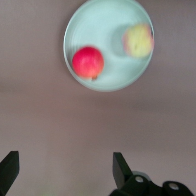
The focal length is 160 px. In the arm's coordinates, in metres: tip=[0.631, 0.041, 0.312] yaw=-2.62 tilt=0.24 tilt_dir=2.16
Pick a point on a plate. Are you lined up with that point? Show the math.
Plate: at (81, 23)
Going straight down, the gripper lands at: (70, 80)
Gap right in the image ≈ 0.029 m
Gap up in the image ≈ 0.147 m
Image right, in the arm's axes = (cos(yaw), sin(yaw)) = (cos(-2.62), sin(-2.62)) = (-0.867, -0.498)
Image up, in the arm's axes = (-sin(yaw), cos(yaw)) = (0.498, -0.867)
Move = gap right * image right + gap up * image up = 0.029 * (-0.867, -0.498) + 0.147 * (0.498, -0.867) = (0.048, -0.142) m
Goal = tip + move = (0.631, 0.041) + (0.048, -0.142) = (0.679, -0.101) m
Length of the move = sqrt(0.048^2 + (-0.142)^2) = 0.150 m
Lined up (within 0.02 m)? 0.150 >= 0.02, so no
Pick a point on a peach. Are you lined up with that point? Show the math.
Peach: at (137, 39)
Going straight down, the gripper lands at: (70, 80)
Gap right in the image ≈ 0.155 m
Gap up in the image ≈ 0.107 m
Image right, in the arm's axes = (cos(yaw), sin(yaw)) = (cos(-2.62), sin(-2.62)) = (-0.867, -0.498)
Image up, in the arm's axes = (-sin(yaw), cos(yaw)) = (0.498, -0.867)
Move = gap right * image right + gap up * image up = 0.155 * (-0.867, -0.498) + 0.107 * (0.498, -0.867) = (-0.081, -0.170) m
Goal = tip + move = (0.631, 0.041) + (-0.081, -0.170) = (0.550, -0.129) m
Length of the move = sqrt((-0.081)^2 + (-0.170)^2) = 0.188 m
Lined up (within 0.02 m)? 0.188 >= 0.02, so no
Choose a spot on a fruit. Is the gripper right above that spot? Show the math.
Fruit: at (88, 62)
Going straight down, the gripper lands at: (70, 80)
Gap right in the image ≈ 0.042 m
Gap up in the image ≈ 0.059 m
Image right, in the arm's axes = (cos(yaw), sin(yaw)) = (cos(-2.62), sin(-2.62)) = (-0.867, -0.498)
Image up, in the arm's axes = (-sin(yaw), cos(yaw)) = (0.498, -0.867)
Move = gap right * image right + gap up * image up = 0.042 * (-0.867, -0.498) + 0.059 * (0.498, -0.867) = (-0.007, -0.072) m
Goal = tip + move = (0.631, 0.041) + (-0.007, -0.072) = (0.624, -0.031) m
Length of the move = sqrt((-0.007)^2 + (-0.072)^2) = 0.072 m
Lined up (within 0.02 m)? 0.072 >= 0.02, so no
